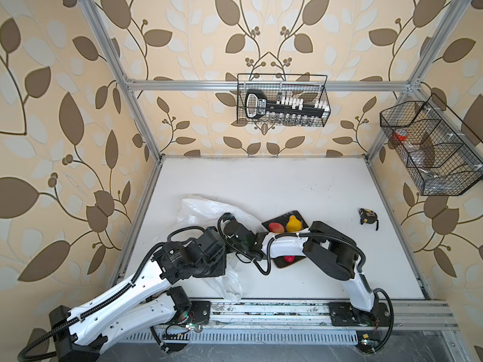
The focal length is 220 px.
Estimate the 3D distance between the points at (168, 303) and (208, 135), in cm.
78.9
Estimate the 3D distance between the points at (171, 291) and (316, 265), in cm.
43.6
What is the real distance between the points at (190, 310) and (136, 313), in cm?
16.4
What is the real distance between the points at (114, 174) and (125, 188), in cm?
10.9
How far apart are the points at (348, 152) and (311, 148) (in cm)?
21.4
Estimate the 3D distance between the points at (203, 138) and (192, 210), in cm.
45.0
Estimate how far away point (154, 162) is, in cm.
127.1
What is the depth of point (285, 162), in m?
1.225
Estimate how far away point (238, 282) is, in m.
0.714
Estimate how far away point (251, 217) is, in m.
0.880
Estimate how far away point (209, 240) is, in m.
0.554
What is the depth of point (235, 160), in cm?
122.3
